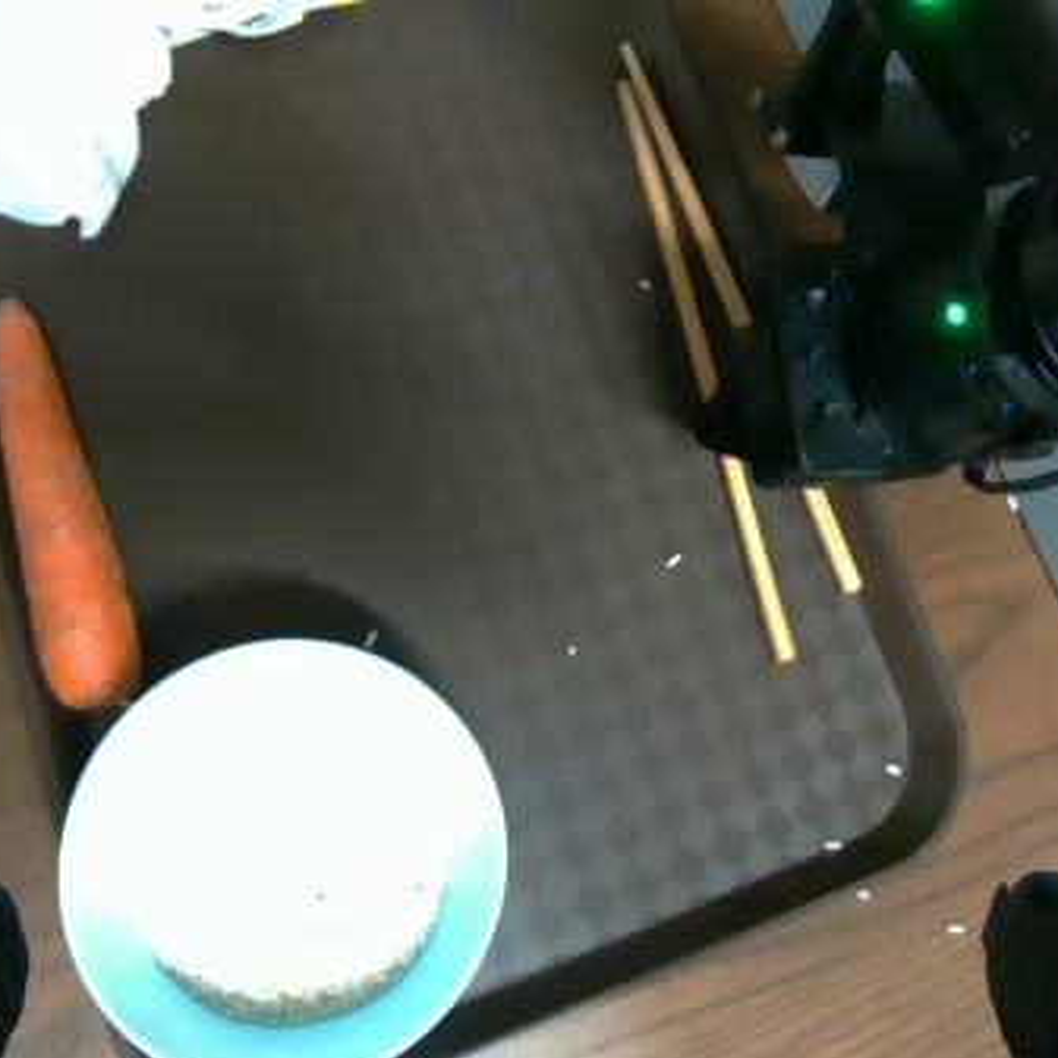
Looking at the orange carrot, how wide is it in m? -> 0.024
